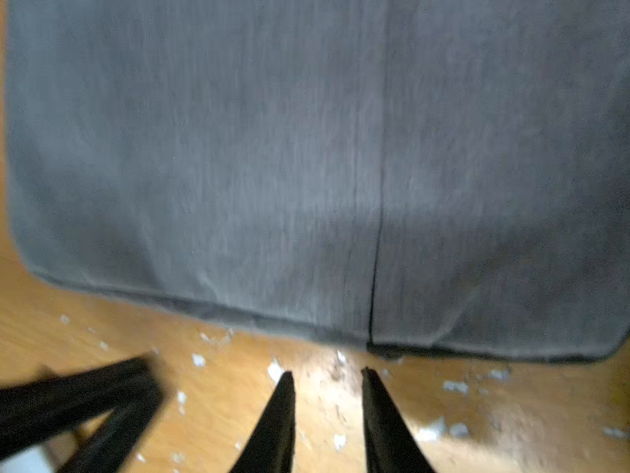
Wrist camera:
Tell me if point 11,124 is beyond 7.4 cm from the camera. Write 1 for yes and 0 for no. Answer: 1
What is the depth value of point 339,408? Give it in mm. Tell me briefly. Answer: Point 339,408 sits 119 mm from the camera.
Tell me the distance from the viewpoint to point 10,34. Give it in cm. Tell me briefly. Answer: The camera is separated from point 10,34 by 14.3 cm.
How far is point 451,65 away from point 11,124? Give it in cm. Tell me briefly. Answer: Measured in 3D, the distance from point 451,65 to point 11,124 is 22.8 cm.
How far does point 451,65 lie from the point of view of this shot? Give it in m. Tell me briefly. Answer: The estimated depth of point 451,65 from the camera is 0.085 m.
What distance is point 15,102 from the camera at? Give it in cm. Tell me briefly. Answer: From where the picture was taken, point 15,102 is about 14.9 cm away.
